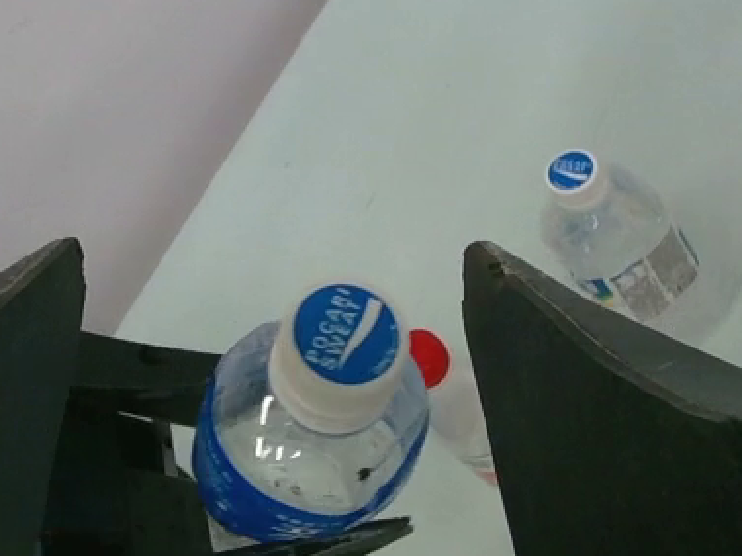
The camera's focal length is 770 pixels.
If the small white cap at x=339, y=351 were set centered on the blue-labelled bottle at x=314, y=419, would some of the blue-labelled bottle at x=314, y=419 still show around it when seen from above?
Options: yes | no
Answer: yes
Is the statement that the blue-labelled bottle at x=314, y=419 outsizes the small white cap at x=339, y=351 in real life untrue?
Options: yes | no
Answer: no
